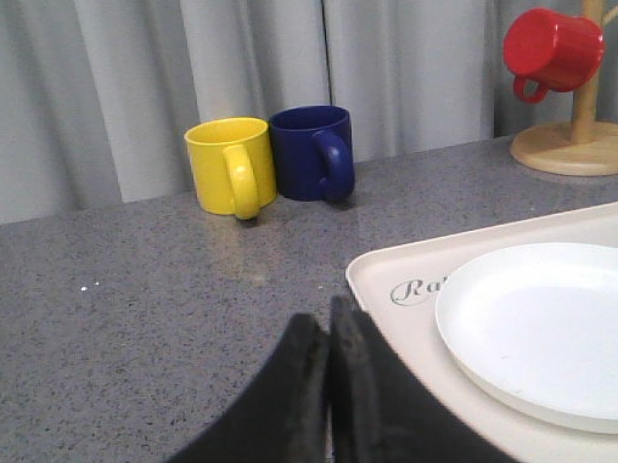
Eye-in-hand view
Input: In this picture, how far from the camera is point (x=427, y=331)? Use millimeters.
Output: The camera is 420 millimeters from point (x=427, y=331).
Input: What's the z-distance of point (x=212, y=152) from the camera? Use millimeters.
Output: Somewhere near 601 millimeters.
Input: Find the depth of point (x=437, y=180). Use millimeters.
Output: The camera is 648 millimeters from point (x=437, y=180).
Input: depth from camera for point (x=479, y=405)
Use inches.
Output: It's roughly 13.9 inches from the lens.
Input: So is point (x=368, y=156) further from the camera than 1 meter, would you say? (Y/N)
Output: N.
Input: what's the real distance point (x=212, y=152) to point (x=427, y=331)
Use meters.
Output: About 0.296 meters, straight-line.
